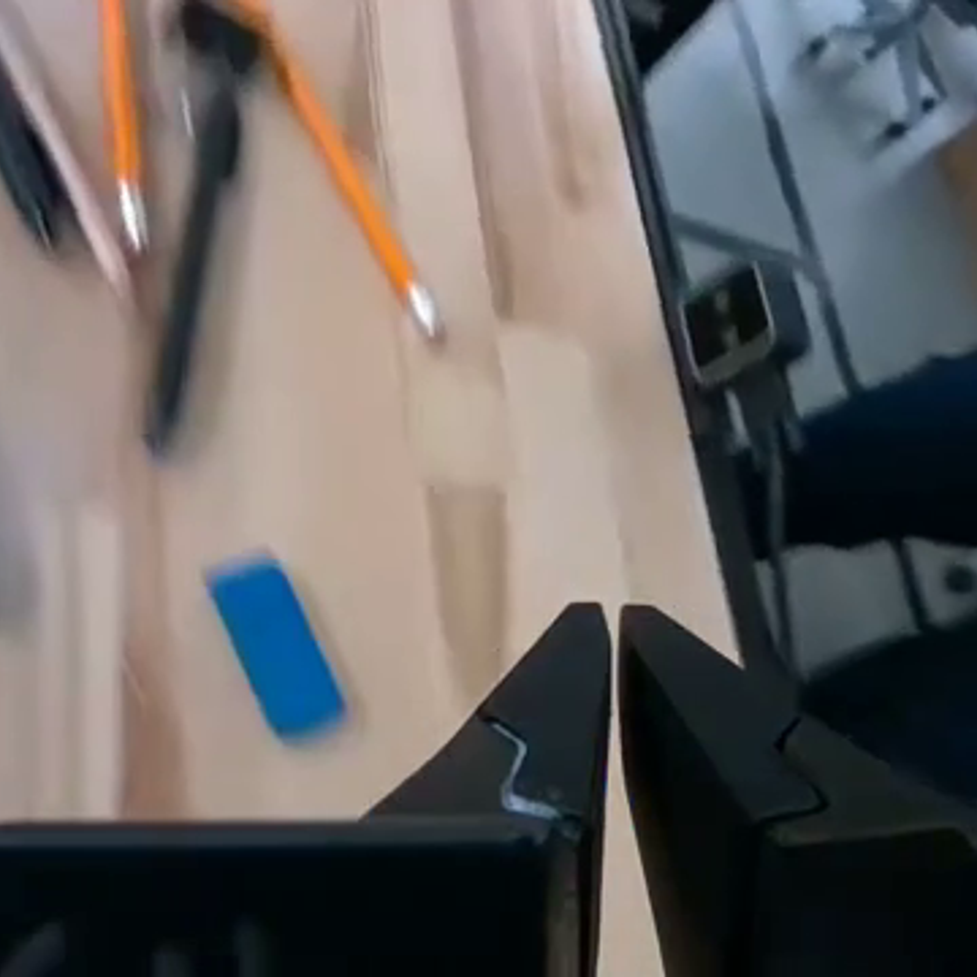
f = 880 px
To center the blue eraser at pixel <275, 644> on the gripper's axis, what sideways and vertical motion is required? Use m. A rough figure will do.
left 0.09; down 0.07

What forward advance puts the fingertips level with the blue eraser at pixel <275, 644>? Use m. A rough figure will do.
0.12

